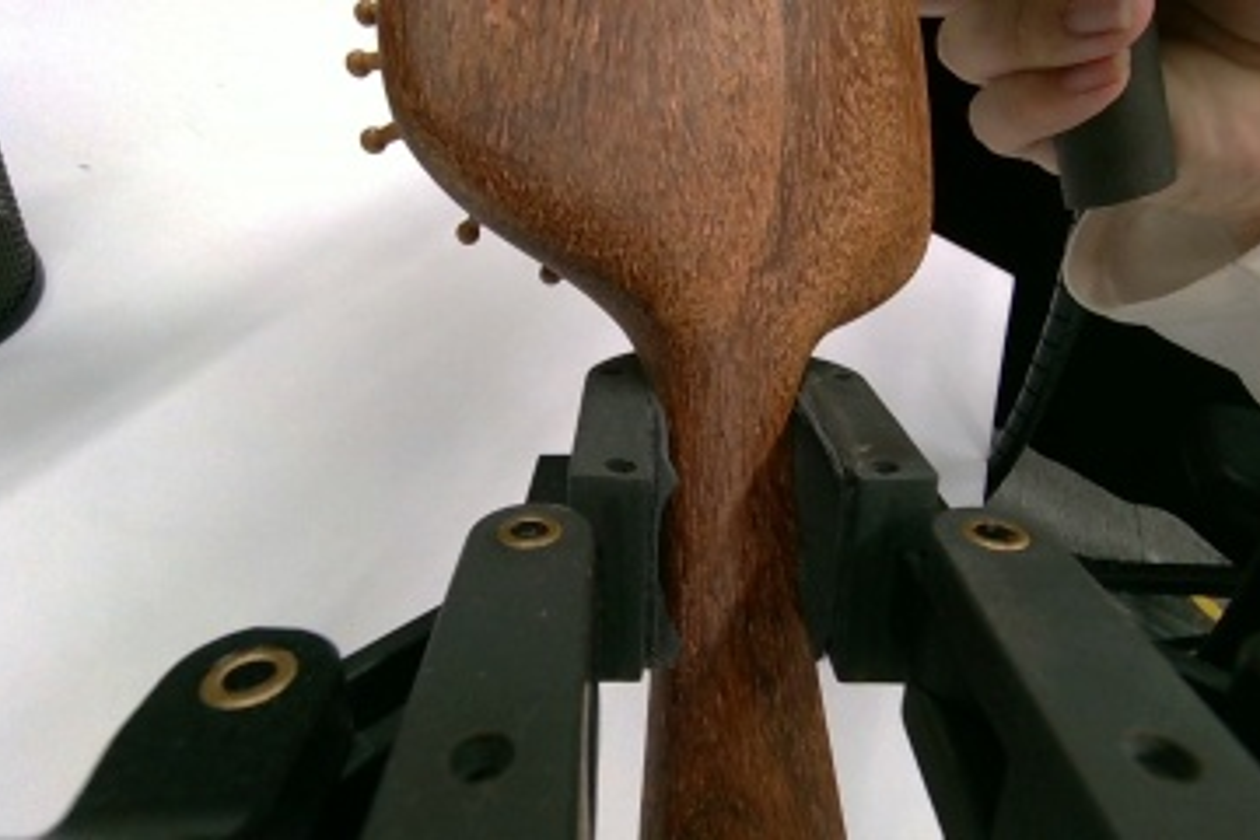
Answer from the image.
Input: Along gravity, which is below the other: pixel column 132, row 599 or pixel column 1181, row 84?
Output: Pixel column 132, row 599.
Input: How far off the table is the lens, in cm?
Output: Roughly 19.3 centimetres.
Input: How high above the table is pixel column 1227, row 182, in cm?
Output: Roughly 14.9 centimetres.
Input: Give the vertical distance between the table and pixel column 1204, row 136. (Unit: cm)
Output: Roughly 15.6 centimetres.
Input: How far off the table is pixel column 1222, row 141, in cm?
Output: Roughly 15.6 centimetres.
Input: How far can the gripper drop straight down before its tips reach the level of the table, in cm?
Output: Roughly 11.8 centimetres.
